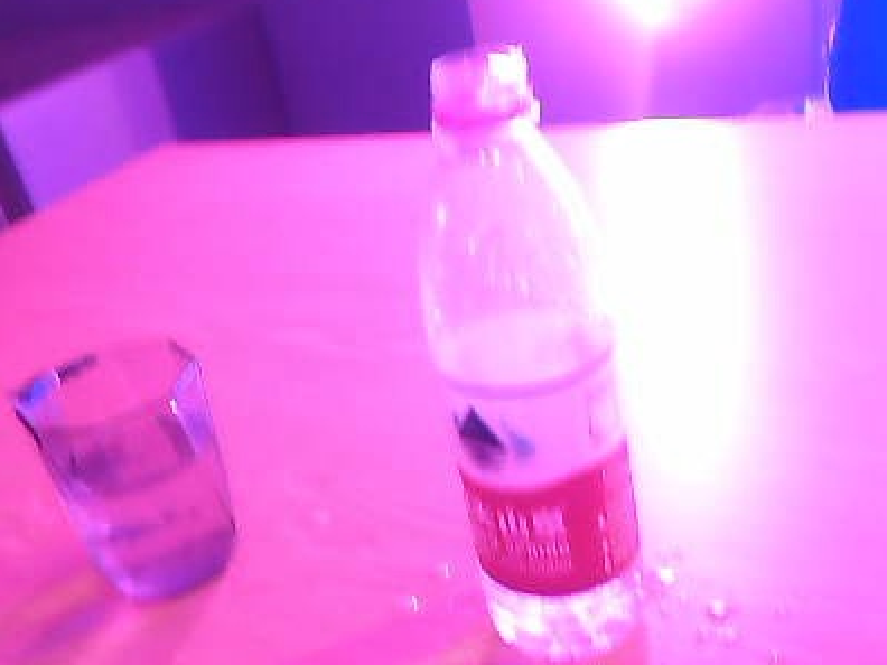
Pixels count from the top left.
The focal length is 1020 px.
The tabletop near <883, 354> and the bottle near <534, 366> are 0.293 metres apart.
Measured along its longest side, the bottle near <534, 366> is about 0.230 metres.
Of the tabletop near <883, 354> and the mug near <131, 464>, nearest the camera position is the mug.
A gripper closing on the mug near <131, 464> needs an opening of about 0.072 metres.
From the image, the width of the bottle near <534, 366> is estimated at 0.060 metres.
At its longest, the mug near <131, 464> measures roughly 0.122 metres.
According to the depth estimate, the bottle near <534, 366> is 0.335 metres from the camera.
